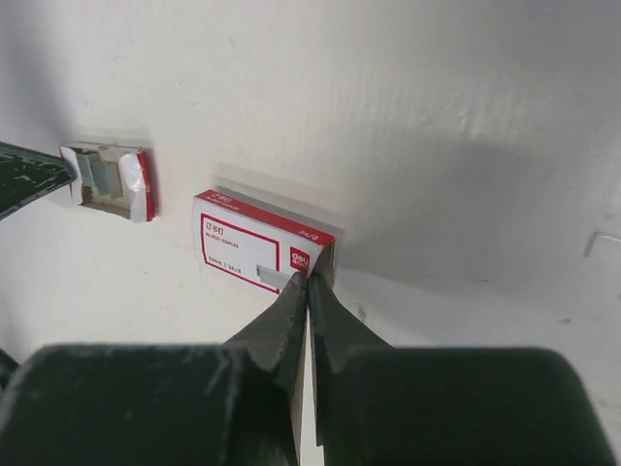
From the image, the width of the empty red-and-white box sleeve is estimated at 0.033 m.
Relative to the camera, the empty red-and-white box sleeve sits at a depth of 0.155 m.
